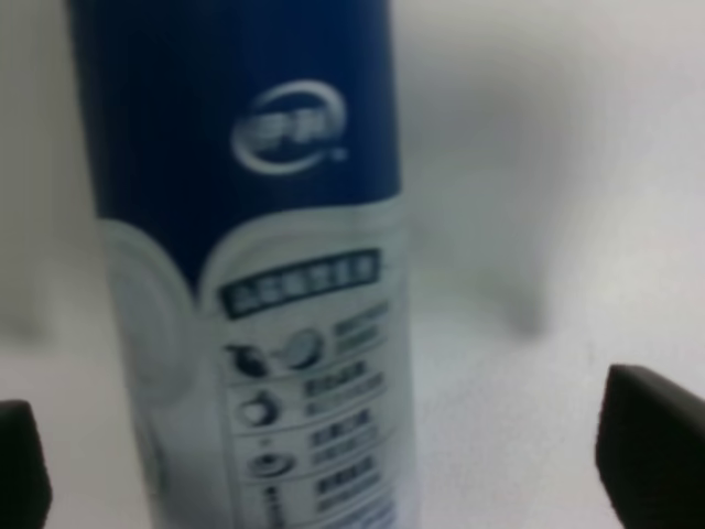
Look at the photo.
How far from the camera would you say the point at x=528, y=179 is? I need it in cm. I'd estimate 13 cm.
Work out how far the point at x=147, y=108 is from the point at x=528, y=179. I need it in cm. Somewhere around 8 cm.
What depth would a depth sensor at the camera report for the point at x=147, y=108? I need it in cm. Close to 8 cm.
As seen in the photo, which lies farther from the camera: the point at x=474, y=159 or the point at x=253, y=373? Farther: the point at x=474, y=159
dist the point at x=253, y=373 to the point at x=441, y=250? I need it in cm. That's roughly 6 cm.
